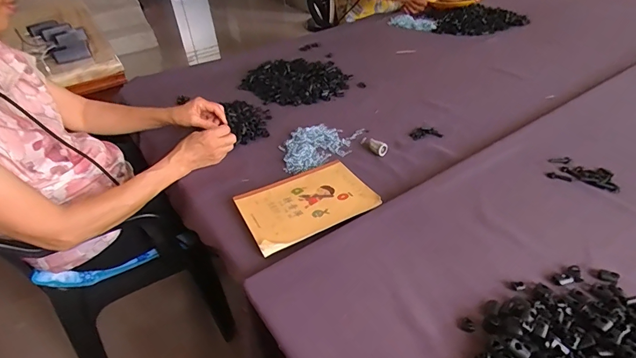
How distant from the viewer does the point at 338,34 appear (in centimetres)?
145.3

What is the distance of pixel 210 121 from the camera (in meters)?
0.849

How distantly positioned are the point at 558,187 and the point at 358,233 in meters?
0.339

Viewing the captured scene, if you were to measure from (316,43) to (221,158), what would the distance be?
76.8 cm

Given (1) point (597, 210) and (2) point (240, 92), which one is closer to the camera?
(1) point (597, 210)

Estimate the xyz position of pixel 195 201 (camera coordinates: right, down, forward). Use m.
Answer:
(-0.230, 0.042, 0.711)

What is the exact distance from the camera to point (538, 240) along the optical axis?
1.741 ft

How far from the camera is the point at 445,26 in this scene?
1.389m

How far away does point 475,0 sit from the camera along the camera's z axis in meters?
1.441

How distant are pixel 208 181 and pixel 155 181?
9.4 cm

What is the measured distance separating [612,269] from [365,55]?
0.921m

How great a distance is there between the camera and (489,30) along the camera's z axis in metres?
1.329

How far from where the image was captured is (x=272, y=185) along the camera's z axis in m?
0.683

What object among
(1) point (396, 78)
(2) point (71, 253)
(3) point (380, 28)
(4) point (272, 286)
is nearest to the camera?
(4) point (272, 286)

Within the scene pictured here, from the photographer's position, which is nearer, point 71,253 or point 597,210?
point 597,210

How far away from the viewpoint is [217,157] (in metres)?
0.765

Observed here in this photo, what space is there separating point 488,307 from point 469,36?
1.139 meters

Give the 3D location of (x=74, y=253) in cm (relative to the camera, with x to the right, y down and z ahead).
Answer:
(-46.8, 14.4, 73.3)

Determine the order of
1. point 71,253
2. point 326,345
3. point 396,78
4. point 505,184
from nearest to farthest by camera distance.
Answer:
point 326,345
point 505,184
point 71,253
point 396,78

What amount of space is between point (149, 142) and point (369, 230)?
59.3cm

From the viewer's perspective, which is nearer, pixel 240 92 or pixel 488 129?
pixel 488 129

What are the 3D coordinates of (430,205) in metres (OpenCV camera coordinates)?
(0.176, 0.041, 0.596)

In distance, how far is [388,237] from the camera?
1.786 ft
